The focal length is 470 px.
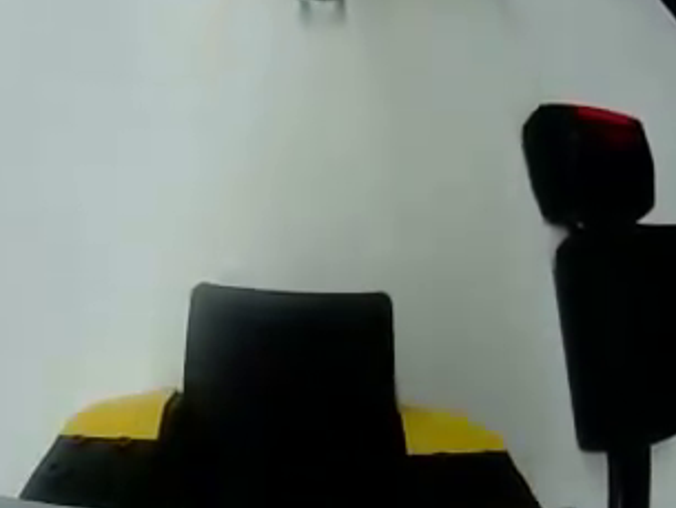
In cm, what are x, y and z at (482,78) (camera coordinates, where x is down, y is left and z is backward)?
(-7.7, -6.8, -19.8)

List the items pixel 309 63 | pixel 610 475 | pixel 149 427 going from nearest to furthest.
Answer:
pixel 149 427 → pixel 610 475 → pixel 309 63

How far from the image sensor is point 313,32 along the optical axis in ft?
0.644

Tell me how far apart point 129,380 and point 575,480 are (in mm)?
149

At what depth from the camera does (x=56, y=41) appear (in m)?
0.179

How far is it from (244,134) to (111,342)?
0.294ft

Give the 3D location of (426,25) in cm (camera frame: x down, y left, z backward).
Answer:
(-11.0, -4.7, -20.9)

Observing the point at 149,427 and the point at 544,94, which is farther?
the point at 544,94

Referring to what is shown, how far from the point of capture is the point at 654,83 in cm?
22.2

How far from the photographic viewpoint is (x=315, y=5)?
8.05 inches

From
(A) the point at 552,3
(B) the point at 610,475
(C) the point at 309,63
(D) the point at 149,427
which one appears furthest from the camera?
(A) the point at 552,3

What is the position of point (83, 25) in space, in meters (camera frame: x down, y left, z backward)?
(-0.109, 0.123, -0.184)

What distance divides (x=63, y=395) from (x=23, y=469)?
30 mm

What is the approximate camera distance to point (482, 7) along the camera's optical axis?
222mm

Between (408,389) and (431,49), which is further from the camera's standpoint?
(431,49)

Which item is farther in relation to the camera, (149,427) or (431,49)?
(431,49)

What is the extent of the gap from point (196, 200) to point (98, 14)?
125 mm

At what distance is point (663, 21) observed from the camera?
0.260 meters

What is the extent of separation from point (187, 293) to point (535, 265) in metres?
0.122

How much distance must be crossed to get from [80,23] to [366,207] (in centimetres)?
16.7

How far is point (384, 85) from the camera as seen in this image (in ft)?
0.616

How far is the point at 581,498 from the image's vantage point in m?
0.130

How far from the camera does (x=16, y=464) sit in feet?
0.365
